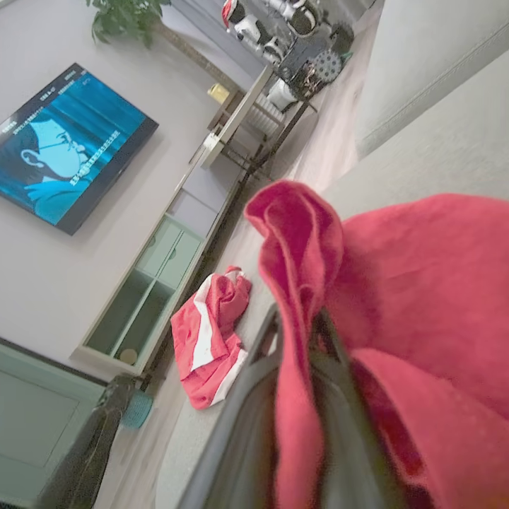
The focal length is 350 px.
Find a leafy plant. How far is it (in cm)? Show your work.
Position in the image: (115, 23)
Edges: (92, 23), (161, 23)
Span in the image = 161 − 92 = 69 px
True span ≈ 55.1 cm
Distance from the camera = focal length × true span / span in the image = 350 × 55.1 / 69 = 279.5 cm
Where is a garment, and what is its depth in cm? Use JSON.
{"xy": [210, 354], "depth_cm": 45.2}
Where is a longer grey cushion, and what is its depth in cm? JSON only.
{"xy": [442, 37], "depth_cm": 50.5}
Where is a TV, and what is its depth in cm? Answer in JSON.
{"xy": [49, 160], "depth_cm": 224.1}
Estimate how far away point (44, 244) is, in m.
2.113
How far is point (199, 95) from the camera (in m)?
3.175
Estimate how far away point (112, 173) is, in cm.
246.5
